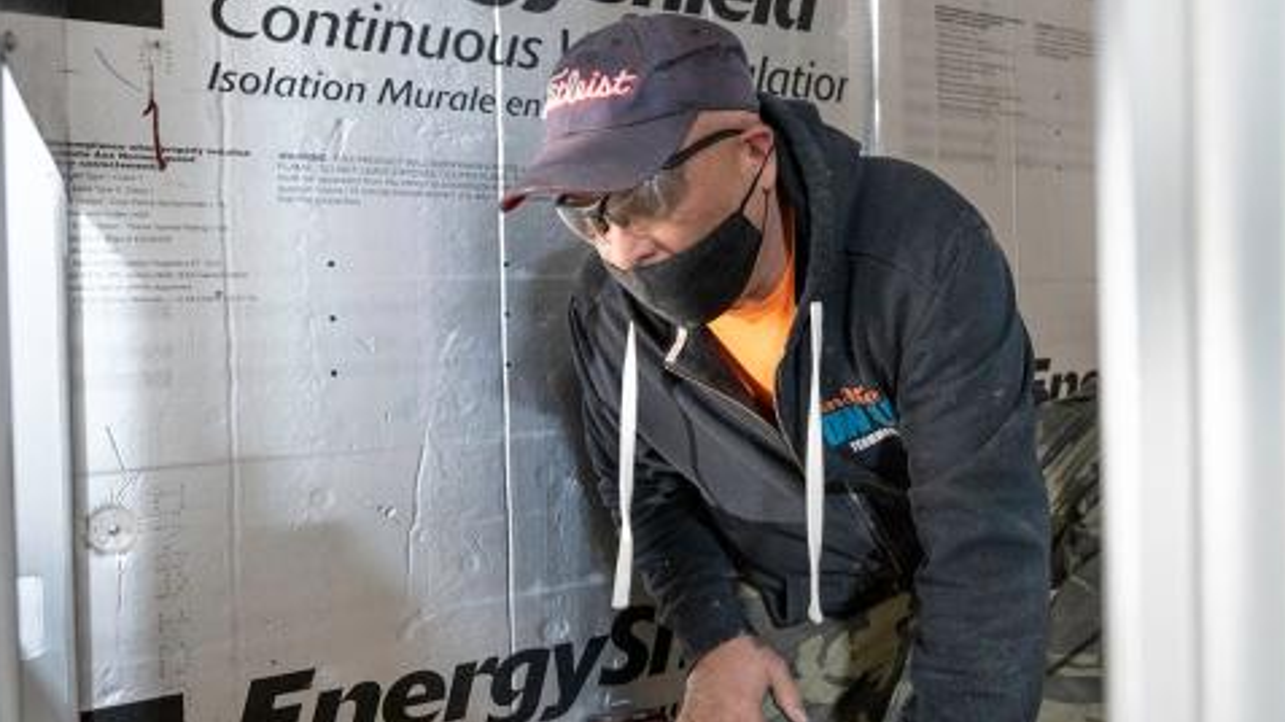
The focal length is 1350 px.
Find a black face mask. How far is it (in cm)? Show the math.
Pixel: (701, 268)
Opposite edges: (647, 308), (769, 165)
Span in the image = √((769 − 647)² + (308 − 165)²) = 188 px
Actual span ≈ 15.3 cm
Depth = focal length × actual span ÷ span in the image = 1350 × 15.3 ÷ 188 = 109.9 cm
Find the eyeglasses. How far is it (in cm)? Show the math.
Pixel: (639, 195)
Opposite edges: (569, 227), (742, 136)
Span in the image = √((742 − 569)² + (227 − 136)²) = 195 px
Actual span ≈ 15.6 cm
Depth = focal length × actual span ÷ span in the image = 1350 × 15.6 ÷ 195 = 108.0 cm
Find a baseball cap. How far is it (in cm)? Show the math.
Pixel: (631, 101)
Opposite edges: (502, 198), (731, 30)
Span in the image = √((731 − 502)² + (198 − 30)²) = 284 px
Actual span ≈ 22.8 cm
Depth = focal length × actual span ÷ span in the image = 1350 × 22.8 ÷ 284 = 108.4 cm
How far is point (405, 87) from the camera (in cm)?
131.5
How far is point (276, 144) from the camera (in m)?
1.249
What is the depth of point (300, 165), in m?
1.262
